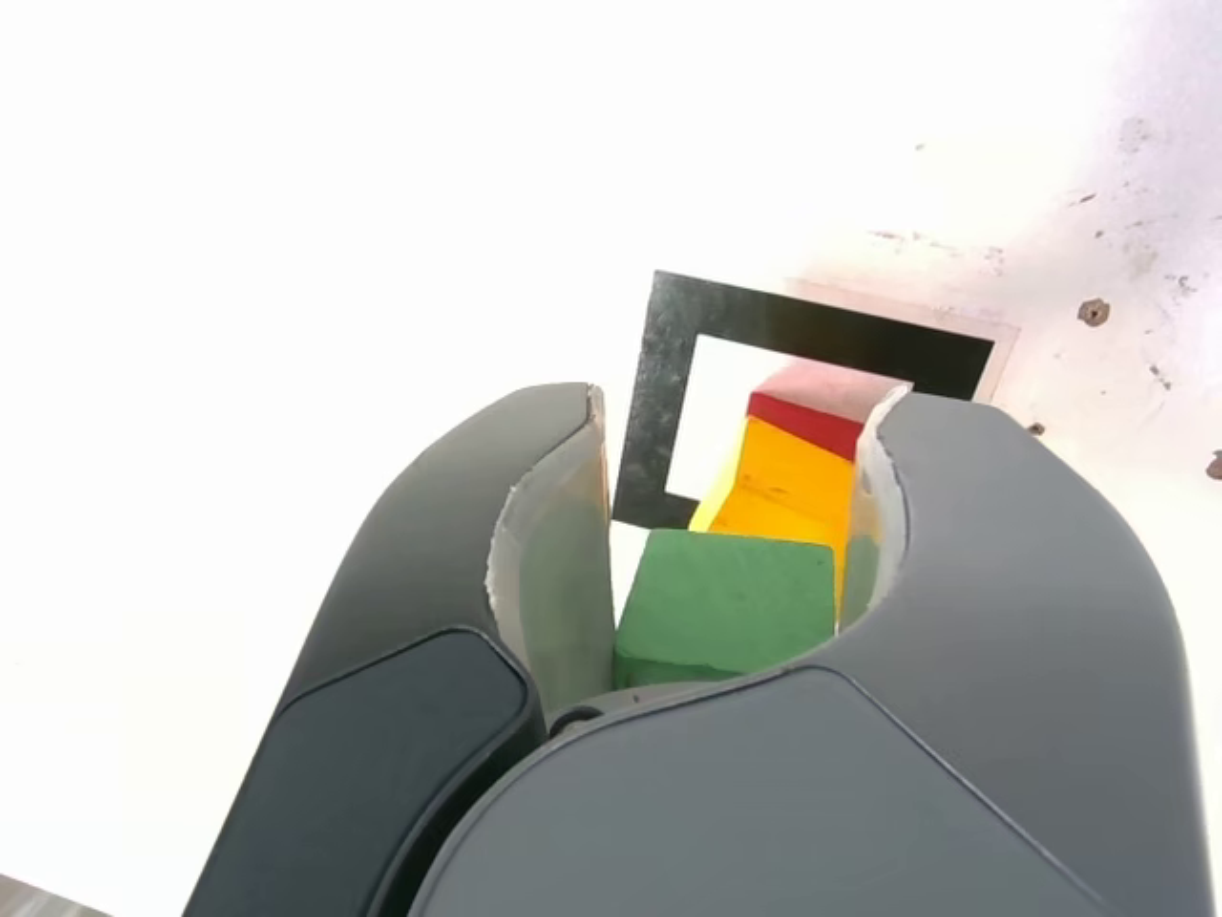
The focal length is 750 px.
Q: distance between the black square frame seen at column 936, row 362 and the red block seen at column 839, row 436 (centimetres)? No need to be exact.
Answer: 4 centimetres.
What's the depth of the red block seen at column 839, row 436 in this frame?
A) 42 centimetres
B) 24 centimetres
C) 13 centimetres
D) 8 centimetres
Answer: B) 24 centimetres
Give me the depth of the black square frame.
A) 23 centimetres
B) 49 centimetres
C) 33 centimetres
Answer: A) 23 centimetres
